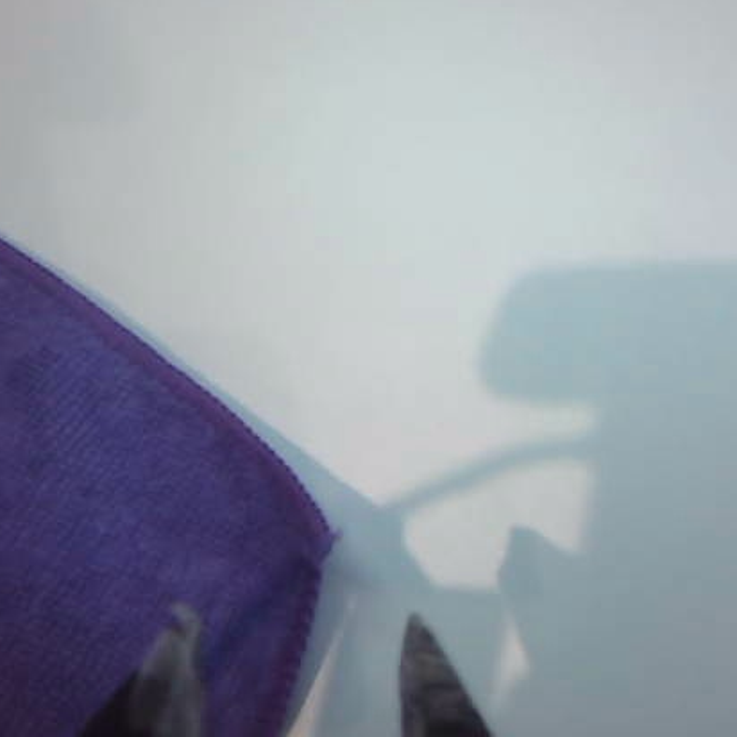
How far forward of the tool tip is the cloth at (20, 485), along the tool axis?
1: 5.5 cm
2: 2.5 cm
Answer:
1: 5.5 cm
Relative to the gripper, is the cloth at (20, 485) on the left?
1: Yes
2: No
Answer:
1: Yes
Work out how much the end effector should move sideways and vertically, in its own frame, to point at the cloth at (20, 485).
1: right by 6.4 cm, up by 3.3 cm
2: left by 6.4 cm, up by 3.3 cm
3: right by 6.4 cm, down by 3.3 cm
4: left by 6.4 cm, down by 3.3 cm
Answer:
4: left by 6.4 cm, down by 3.3 cm
